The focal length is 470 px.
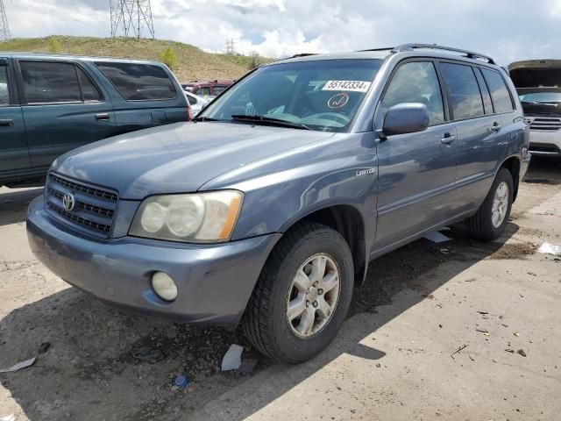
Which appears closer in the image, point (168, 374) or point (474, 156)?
point (168, 374)

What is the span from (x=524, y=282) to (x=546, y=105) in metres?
6.69

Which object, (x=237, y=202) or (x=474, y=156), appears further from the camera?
(x=474, y=156)

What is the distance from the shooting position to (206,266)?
207 centimetres

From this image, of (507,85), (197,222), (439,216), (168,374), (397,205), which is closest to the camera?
(197,222)

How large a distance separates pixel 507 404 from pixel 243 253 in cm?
156

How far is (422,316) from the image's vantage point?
10.8 feet

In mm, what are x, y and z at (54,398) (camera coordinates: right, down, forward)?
(-1131, 942, 2371)

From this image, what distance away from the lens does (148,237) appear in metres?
2.20

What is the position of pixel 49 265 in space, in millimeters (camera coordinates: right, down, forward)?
(-1258, 298, 2578)

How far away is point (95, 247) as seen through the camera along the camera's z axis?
7.43 ft

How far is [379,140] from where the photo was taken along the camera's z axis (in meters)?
2.94

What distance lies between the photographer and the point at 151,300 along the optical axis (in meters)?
2.15

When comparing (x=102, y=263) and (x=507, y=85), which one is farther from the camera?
(x=507, y=85)

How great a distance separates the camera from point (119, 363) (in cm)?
266

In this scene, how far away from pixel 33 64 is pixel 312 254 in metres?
4.68

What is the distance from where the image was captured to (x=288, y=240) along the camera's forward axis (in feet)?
8.06

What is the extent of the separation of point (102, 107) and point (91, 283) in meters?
4.14

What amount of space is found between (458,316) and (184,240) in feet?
6.98

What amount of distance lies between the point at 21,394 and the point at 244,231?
1.44m

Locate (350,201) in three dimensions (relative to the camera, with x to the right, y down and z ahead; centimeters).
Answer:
(40, -5, 272)

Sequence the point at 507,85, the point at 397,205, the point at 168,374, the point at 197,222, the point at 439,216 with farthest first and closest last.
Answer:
the point at 507,85 > the point at 439,216 > the point at 397,205 > the point at 168,374 > the point at 197,222

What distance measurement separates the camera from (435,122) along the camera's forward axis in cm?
358
